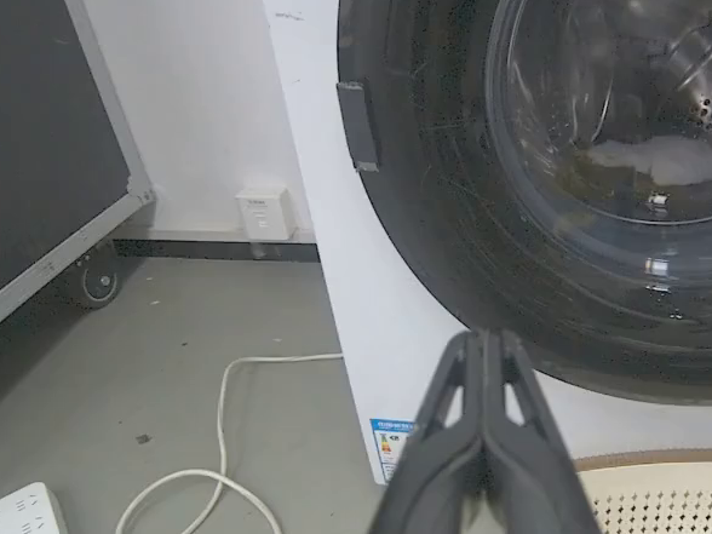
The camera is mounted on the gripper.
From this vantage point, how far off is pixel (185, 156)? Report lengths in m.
1.241 meters.
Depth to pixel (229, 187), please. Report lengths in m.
1.246 meters.
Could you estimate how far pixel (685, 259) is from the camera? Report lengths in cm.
44.4 centimeters.
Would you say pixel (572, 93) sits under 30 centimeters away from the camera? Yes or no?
No.
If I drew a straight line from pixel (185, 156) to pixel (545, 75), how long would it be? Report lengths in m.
0.935 meters.
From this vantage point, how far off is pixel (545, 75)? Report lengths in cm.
42.6 centimeters.
